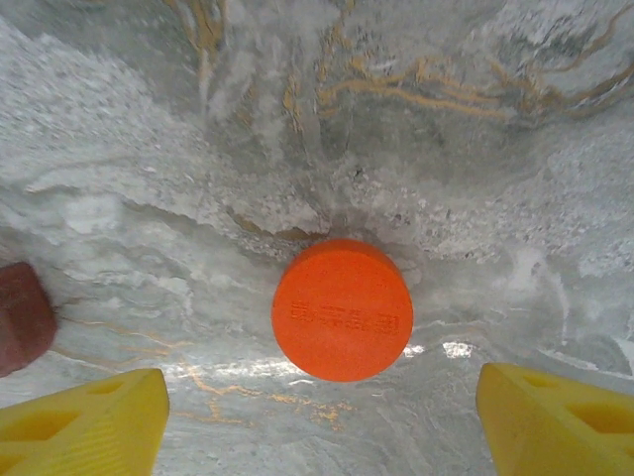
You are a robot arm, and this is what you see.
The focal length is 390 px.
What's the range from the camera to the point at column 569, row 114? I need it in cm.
13.5 centimeters.
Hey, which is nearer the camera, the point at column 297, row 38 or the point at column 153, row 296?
The point at column 297, row 38.
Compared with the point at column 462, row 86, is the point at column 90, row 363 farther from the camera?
Yes.
